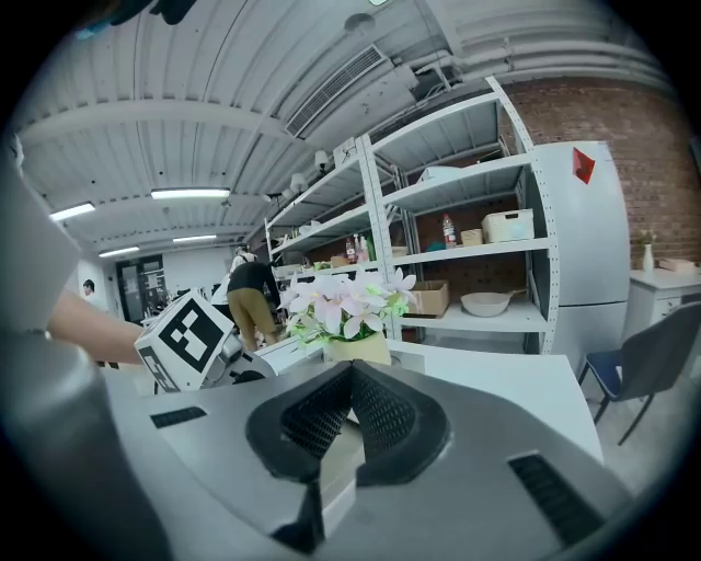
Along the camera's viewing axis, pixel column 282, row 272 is 7.3 ft out.
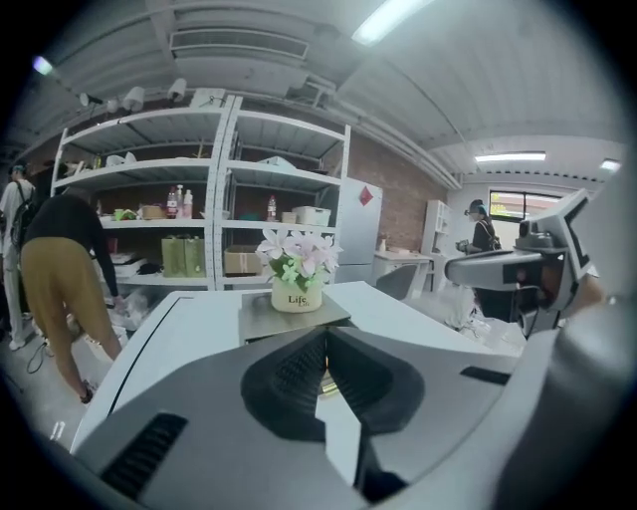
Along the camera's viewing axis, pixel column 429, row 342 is 1.0 ft out.
